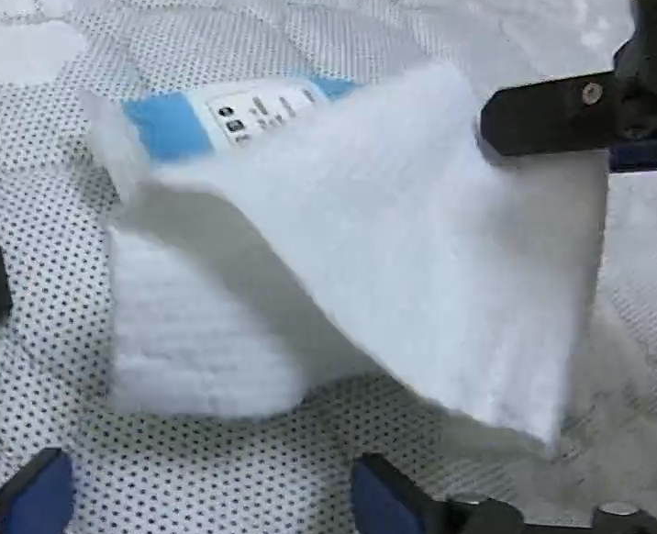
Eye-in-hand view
Question: What's the range from the camera to the spot at (105, 417), in centimeters? Digits only.
Answer: 16.0

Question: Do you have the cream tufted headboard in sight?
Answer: No

Question: How much distance separates the camera from the blue-and-white wipes pack located at (172, 126), in centimeters? Digits only.
Answer: 18.2

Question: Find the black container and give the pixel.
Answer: No black container in this image

Question: I'd like the distance from the camera to the spot at (547, 75). I need it in centimeters. Digits only.
Answer: 35.3

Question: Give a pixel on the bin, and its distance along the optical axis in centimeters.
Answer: Not in view

